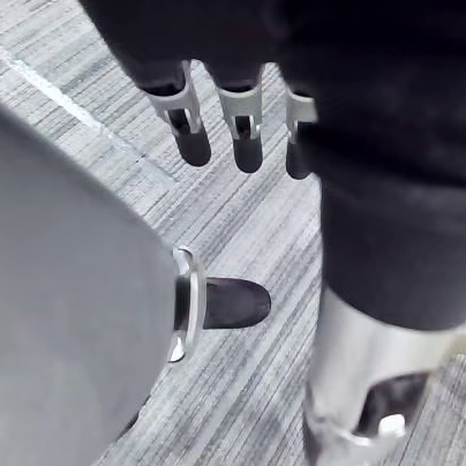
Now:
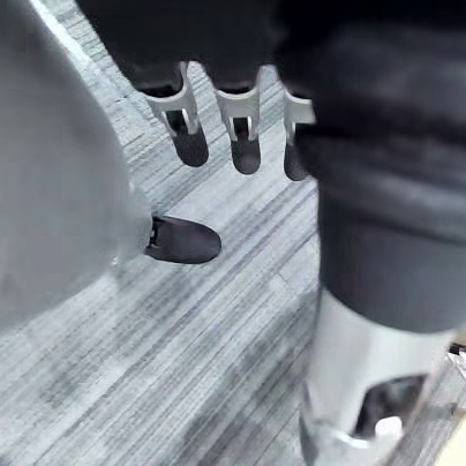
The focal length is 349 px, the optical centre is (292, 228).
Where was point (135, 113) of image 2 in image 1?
[156, 171]
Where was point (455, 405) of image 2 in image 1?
out of view
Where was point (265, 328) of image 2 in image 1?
hidden
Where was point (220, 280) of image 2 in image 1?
[277, 337]
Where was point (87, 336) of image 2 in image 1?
[141, 432]
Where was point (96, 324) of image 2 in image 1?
[149, 416]
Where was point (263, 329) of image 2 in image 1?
hidden
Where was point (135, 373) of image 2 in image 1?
out of view
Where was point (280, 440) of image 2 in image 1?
out of view
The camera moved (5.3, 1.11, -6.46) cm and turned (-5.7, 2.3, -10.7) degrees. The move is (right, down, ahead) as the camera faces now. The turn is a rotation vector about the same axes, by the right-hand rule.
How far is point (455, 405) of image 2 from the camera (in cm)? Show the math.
Same point in image 1: out of view, so can't triangulate
Depth by eye: about 73.6 cm
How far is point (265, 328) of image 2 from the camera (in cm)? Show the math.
Same point in image 1: hidden, so can't triangulate
Depth by eye: about 59.7 cm
